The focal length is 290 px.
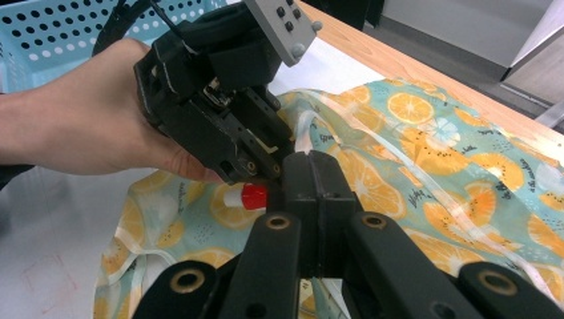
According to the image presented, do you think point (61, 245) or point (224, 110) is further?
point (61, 245)

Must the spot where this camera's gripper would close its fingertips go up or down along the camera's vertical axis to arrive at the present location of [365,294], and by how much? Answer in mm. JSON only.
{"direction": "down", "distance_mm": 29}

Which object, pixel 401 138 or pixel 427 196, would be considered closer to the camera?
pixel 427 196

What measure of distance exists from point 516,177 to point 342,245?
0.874ft

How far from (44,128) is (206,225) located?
5.11 inches

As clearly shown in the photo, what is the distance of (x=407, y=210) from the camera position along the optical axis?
245mm

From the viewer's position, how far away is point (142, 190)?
23.0 centimetres

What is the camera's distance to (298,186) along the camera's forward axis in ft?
0.30

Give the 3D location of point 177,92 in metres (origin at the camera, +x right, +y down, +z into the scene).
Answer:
(-0.051, -0.033, 0.143)

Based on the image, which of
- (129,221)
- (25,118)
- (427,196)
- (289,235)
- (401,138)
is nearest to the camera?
(289,235)

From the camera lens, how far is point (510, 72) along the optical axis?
138.1 cm

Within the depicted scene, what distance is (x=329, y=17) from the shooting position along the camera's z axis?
1.766 ft

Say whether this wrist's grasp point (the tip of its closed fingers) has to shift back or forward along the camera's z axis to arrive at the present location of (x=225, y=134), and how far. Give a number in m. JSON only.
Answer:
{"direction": "forward", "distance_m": 0.041}

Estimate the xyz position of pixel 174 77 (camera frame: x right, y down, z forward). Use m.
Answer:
(-0.052, -0.039, 0.140)

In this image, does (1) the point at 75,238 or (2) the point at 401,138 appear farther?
(2) the point at 401,138

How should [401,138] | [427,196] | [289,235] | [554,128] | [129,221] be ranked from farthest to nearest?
[554,128] → [401,138] → [427,196] → [129,221] → [289,235]

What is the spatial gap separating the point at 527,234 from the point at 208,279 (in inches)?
10.73

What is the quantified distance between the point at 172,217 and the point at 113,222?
61mm

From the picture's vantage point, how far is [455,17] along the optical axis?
1.43m

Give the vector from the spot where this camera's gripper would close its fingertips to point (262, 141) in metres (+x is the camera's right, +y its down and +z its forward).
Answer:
(-0.023, -0.019, 0.100)

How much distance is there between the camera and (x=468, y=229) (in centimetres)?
23.5

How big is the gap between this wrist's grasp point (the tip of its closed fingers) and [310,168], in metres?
0.004

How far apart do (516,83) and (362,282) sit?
1.77 meters

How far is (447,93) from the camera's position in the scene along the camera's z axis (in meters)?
0.36

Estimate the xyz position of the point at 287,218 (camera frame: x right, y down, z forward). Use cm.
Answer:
(0.2, 1.6, 7.7)

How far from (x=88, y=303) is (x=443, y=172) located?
1.012 feet

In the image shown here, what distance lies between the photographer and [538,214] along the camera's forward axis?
0.24 m
